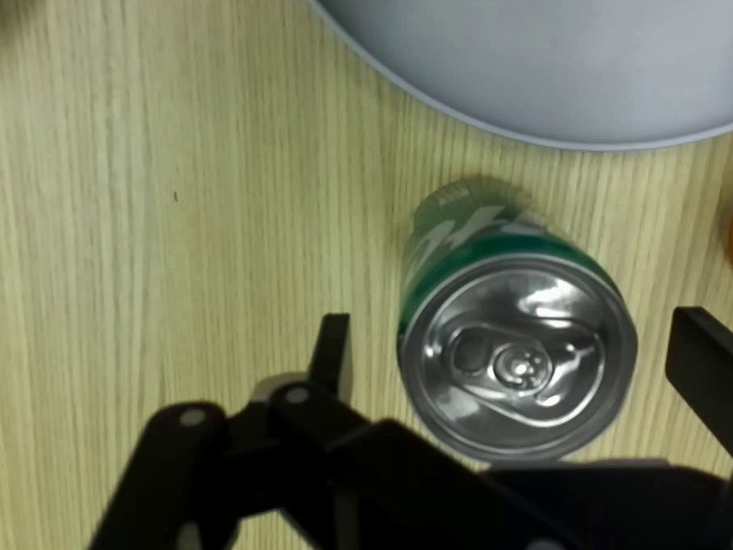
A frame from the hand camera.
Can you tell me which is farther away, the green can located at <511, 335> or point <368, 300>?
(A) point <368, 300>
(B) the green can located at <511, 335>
A
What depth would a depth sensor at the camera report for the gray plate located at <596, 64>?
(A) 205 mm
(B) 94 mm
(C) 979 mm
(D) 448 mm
A
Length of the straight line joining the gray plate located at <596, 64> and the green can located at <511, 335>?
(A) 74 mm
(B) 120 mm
B
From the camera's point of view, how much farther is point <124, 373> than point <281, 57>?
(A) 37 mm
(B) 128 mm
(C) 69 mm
A
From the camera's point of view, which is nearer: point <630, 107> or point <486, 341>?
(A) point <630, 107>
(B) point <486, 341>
B
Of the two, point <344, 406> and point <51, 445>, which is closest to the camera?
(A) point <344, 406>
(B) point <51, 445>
A
